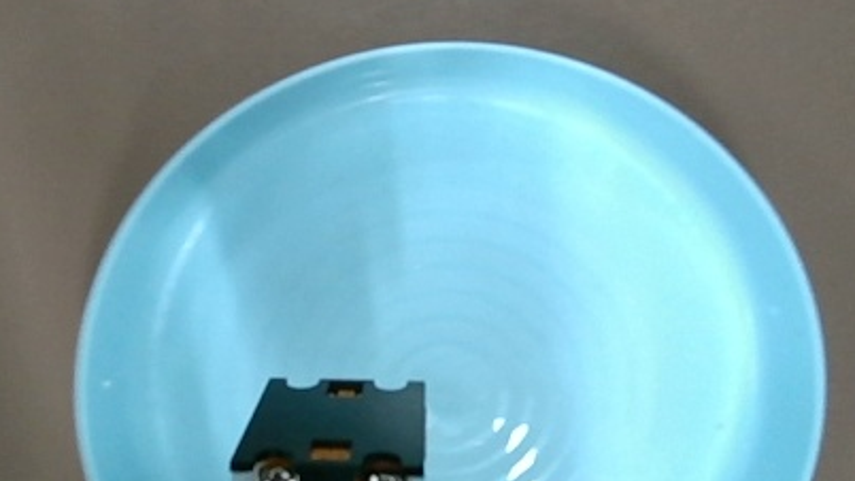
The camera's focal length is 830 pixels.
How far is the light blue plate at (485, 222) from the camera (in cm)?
20.7
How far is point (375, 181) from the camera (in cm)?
20.9
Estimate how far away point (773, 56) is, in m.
0.207
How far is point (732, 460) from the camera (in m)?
0.221
